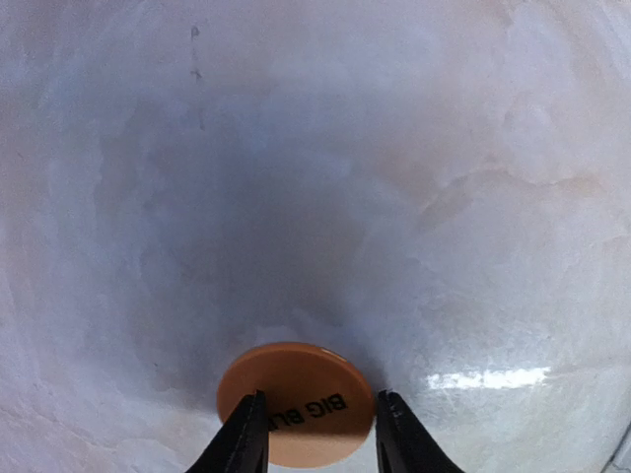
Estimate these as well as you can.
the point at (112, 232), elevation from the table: 0.000 m.
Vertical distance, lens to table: 0.088 m.
